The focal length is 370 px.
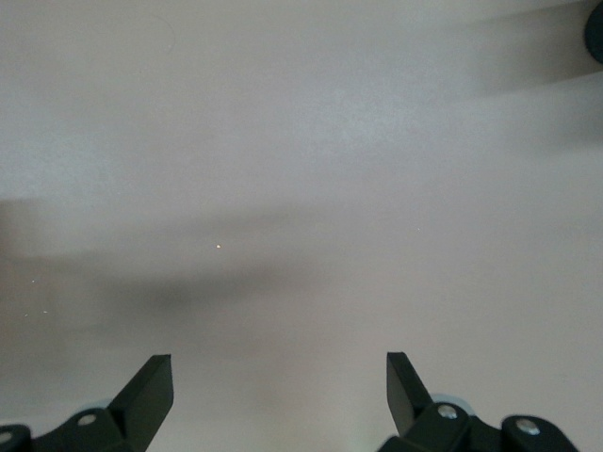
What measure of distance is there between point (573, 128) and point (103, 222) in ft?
2.39

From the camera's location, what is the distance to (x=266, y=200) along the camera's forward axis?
561mm

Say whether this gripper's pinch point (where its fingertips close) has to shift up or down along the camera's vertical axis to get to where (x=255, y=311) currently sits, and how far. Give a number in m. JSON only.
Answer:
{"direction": "down", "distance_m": 0.077}

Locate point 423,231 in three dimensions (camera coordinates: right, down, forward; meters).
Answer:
(0.185, 0.006, 0.564)

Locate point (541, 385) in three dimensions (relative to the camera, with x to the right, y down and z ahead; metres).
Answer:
(0.398, 0.265, 0.605)

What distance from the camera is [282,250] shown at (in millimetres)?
575

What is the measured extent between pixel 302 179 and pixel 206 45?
237 mm

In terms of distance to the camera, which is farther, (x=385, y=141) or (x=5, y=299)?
(x=5, y=299)

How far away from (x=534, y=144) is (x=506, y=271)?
0.20 meters

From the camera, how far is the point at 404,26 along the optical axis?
0.51 m

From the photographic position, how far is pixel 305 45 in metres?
0.52

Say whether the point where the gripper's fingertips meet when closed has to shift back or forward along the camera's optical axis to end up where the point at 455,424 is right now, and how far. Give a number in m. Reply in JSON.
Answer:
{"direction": "back", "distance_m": 0.065}

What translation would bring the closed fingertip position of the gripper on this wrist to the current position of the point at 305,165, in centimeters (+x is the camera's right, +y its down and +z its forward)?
(1.4, -15.4, 38.7)

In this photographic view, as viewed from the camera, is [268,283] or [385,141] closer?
[385,141]

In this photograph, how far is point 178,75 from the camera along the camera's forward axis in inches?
20.94

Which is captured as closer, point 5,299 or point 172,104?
point 172,104

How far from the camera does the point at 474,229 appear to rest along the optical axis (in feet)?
1.84

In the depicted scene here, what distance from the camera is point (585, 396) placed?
1.989ft

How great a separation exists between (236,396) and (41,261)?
15.39 inches

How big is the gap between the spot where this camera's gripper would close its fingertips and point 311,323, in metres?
0.44

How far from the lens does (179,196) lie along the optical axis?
0.56 metres

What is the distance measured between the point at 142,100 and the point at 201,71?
0.323 ft

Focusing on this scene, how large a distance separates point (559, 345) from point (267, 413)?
1.641ft

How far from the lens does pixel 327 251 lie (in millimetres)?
573

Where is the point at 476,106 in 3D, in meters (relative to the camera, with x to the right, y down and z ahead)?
(0.252, -0.177, 0.529)
